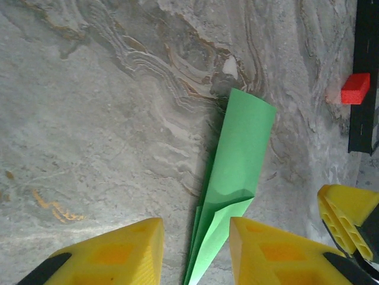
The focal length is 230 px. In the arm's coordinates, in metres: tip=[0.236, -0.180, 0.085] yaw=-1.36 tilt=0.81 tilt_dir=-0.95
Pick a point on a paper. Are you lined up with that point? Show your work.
Paper: pixel (240, 148)
Going straight down, the gripper lands at: (114, 186)
Error right in the image ~ 0.110 m
Error up in the image ~ 0.012 m
Image right, in the arm's axes = (cos(yaw), sin(yaw)) = (cos(-1.36), sin(-1.36)) = (0.209, -0.978)
Image up, in the arm's axes = (-sin(yaw), cos(yaw)) = (0.978, 0.209)
Move = error right * image right + error up * image up = 0.110 * (0.209, -0.978) + 0.012 * (0.978, 0.209) = (0.035, -0.105) m
Target = tip + move = (0.236, -0.180) + (0.035, -0.105) = (0.271, -0.285) m
Distance to move = sqrt(0.035**2 + (-0.105)**2) = 0.111 m
Lined up (within 0.02 m)? 0.111 >= 0.02, so no
